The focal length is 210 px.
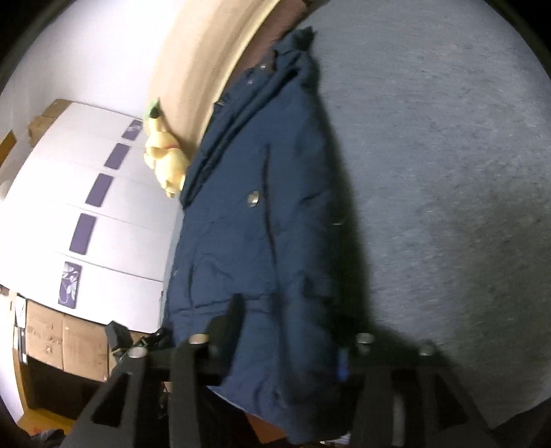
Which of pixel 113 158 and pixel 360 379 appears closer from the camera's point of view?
pixel 360 379

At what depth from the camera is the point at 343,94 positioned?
126 mm

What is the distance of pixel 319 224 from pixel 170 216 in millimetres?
1653

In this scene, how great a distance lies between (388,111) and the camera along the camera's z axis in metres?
0.09

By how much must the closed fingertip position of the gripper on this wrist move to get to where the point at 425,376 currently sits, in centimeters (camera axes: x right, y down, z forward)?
(5.3, 1.2, -7.8)

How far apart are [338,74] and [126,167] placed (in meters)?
1.88

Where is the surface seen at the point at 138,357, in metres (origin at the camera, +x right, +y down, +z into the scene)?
(-0.057, 0.047, 0.064)

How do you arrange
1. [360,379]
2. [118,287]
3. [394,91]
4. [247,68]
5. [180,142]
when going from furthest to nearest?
[118,287] → [180,142] → [247,68] → [394,91] → [360,379]

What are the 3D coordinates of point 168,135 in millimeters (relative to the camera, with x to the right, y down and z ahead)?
(-465, -458, 740)

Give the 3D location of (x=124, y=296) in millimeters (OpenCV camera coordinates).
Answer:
(-1020, 362, 1117)

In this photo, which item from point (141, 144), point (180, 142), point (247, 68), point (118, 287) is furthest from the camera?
point (141, 144)

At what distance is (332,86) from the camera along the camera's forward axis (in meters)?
0.14

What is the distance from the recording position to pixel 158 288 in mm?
1272

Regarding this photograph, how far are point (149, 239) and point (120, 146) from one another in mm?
976

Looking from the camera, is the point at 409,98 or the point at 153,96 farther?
the point at 153,96

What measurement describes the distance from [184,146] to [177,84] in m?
0.30

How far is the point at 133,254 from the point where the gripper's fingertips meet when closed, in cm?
148.8

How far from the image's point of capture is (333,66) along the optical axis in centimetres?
13.9

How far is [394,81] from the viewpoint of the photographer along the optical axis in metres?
0.09

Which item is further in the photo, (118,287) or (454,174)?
(118,287)

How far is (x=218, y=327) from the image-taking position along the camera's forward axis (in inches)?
3.43

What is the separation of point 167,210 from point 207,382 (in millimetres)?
1698

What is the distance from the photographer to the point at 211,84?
0.56 meters

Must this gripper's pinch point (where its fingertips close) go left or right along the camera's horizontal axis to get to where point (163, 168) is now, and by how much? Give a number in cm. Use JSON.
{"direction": "left", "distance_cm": 43.3}

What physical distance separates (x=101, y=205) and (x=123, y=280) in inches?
23.44

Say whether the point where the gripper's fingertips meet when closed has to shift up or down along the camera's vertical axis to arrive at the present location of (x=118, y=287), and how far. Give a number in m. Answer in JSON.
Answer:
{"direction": "down", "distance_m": 0.262}

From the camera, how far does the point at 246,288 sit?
15.2 centimetres
